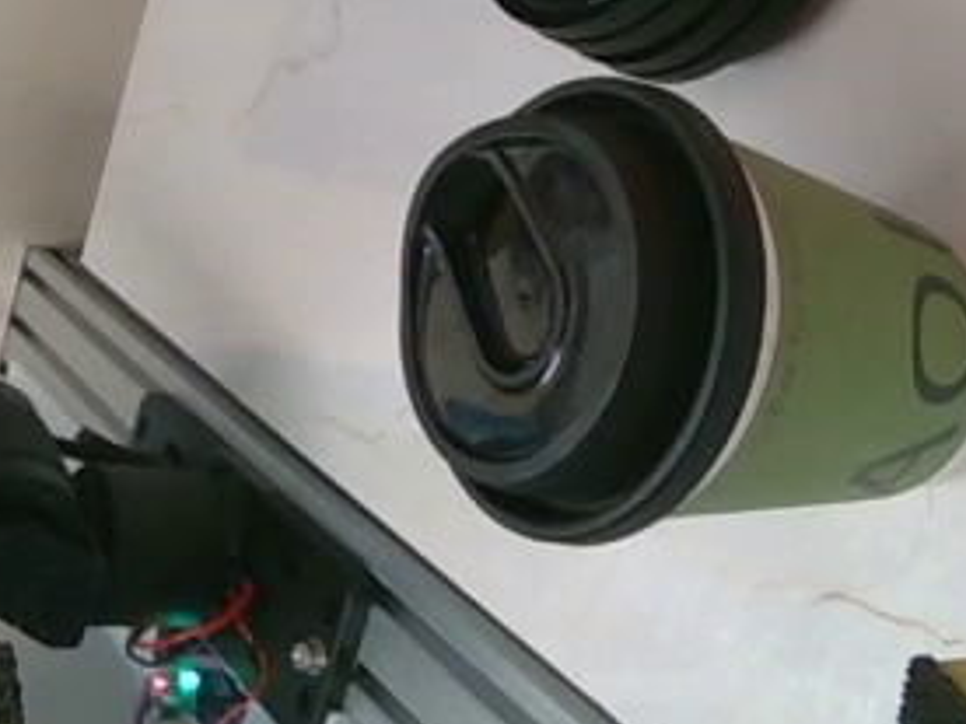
Edge to edge, how wide is the takeout coffee at (729, 330), in centimeters?
Answer:
8 cm
how long is the thing, the takeout coffee at (729, 330)
I need it in centimeters.
Answer:
12 cm
Give the depth of the takeout coffee at (729, 330) relative to the camera. I need it in centimeters.
Answer:
23 cm
